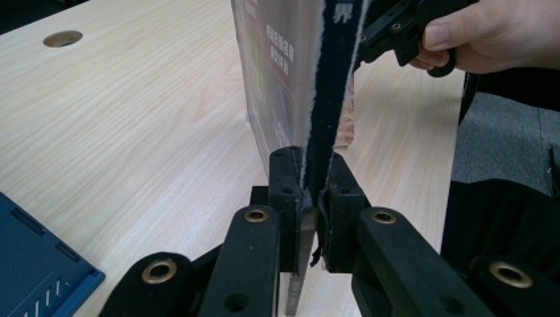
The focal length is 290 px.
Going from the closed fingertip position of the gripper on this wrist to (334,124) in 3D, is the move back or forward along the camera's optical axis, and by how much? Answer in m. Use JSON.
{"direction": "back", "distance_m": 0.050}

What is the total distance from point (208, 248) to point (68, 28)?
434 millimetres

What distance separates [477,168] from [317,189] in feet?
4.11

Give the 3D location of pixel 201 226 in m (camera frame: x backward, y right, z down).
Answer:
(-0.217, -0.059, 0.051)

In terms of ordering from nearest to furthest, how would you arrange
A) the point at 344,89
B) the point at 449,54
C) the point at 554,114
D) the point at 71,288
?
the point at 344,89
the point at 71,288
the point at 449,54
the point at 554,114

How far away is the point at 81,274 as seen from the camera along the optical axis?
0.18 m

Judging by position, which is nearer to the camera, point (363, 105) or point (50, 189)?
point (50, 189)

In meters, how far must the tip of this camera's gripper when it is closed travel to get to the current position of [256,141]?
0.15

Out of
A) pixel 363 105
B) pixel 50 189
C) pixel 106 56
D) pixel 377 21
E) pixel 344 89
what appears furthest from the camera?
pixel 106 56

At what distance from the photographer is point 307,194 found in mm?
80

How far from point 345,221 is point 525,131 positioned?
155.1 centimetres

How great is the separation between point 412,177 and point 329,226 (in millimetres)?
203

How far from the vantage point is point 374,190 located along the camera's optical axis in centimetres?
24.2

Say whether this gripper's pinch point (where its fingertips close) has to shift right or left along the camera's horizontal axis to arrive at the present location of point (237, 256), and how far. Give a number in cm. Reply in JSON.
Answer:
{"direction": "left", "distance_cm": 1.8}

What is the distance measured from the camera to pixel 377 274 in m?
0.06

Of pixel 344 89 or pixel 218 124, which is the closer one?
pixel 344 89

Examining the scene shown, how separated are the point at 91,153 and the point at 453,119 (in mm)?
365

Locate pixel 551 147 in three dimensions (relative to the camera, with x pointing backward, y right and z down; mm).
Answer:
(-1151, 1098, -46)

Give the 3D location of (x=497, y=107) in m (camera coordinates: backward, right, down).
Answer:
(-1.328, 1.016, -0.239)

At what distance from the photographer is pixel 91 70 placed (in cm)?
35.4

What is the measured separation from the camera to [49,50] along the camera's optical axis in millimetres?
384

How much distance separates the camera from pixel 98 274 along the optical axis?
0.19 m

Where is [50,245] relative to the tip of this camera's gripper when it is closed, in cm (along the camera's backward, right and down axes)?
(-4.3, -13.6, 4.0)

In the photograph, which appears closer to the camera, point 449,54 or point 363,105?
point 449,54

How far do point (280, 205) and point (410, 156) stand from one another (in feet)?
0.75

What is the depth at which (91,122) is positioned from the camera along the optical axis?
29.1 centimetres

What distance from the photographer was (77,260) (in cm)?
17.6
